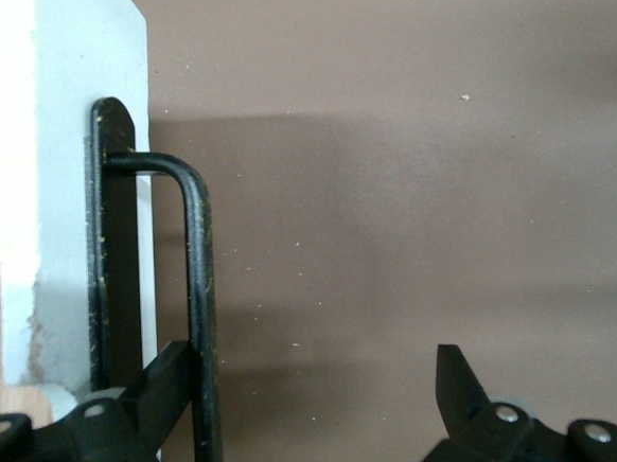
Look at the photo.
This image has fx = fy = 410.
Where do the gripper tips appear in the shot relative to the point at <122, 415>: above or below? above
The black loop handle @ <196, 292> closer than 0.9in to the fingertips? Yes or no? no
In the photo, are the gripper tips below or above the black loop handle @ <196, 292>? below
